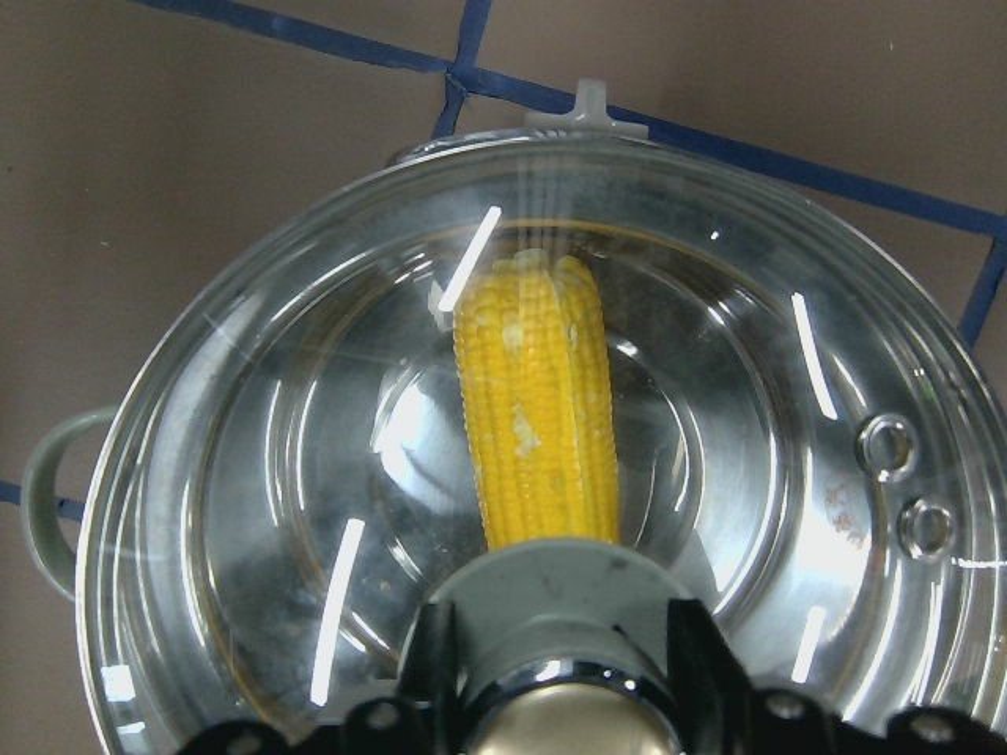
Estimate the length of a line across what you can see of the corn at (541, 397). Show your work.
Actual span ≈ 5.1 cm
Edge pixels: (462, 404), (611, 392)
Span in the image = sqrt((611 - 462)^2 + (404 - 392)^2) = 149 px
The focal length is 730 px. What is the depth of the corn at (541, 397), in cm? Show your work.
Distance from the camera = focal length * actual span / span in the image = 730 * 5.1 / 149 = 25.0 cm
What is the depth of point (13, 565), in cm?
36.2
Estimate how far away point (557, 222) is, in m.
0.197
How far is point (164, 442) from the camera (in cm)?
19.5
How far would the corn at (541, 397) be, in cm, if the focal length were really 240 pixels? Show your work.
Distance from the camera = focal length * actual span / span in the image = 240 * 5.1 / 149 = 8.2 cm
